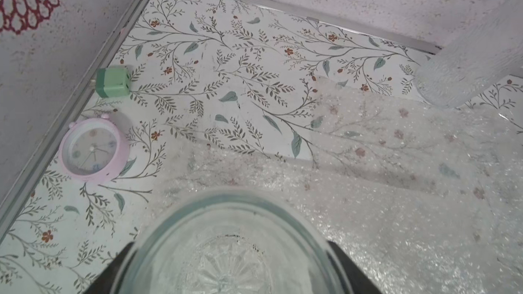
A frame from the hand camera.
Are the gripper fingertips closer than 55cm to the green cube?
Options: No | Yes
Yes
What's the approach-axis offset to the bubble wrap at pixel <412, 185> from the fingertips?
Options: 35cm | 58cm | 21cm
21cm
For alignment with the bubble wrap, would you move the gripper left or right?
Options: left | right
right
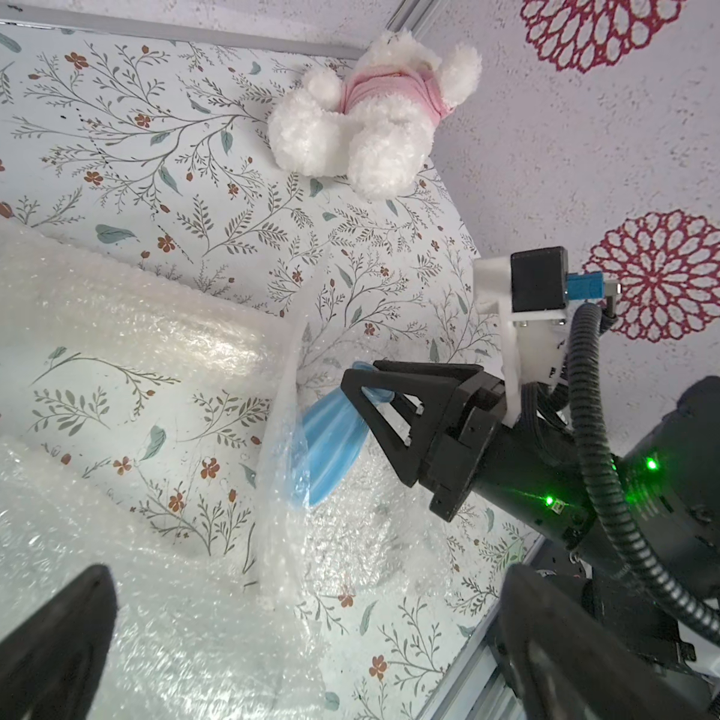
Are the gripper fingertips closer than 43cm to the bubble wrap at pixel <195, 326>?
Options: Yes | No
Yes
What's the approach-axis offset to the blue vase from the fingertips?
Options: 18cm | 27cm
18cm
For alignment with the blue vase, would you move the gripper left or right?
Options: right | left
right
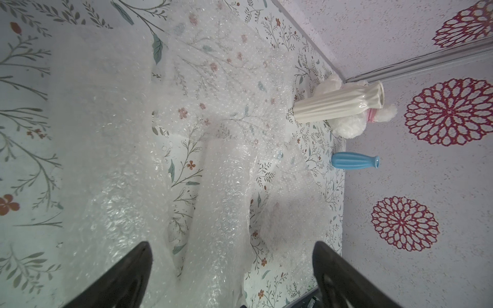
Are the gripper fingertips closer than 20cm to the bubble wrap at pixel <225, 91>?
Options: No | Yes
No
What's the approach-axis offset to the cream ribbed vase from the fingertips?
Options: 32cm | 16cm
32cm
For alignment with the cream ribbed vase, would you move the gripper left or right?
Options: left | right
right
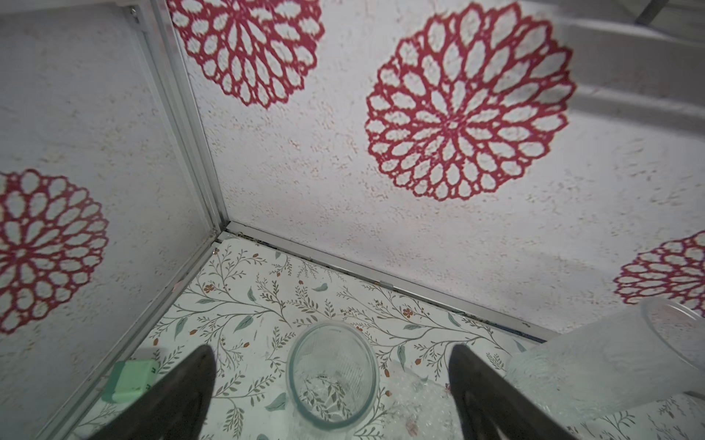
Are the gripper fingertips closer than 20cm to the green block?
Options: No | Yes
No
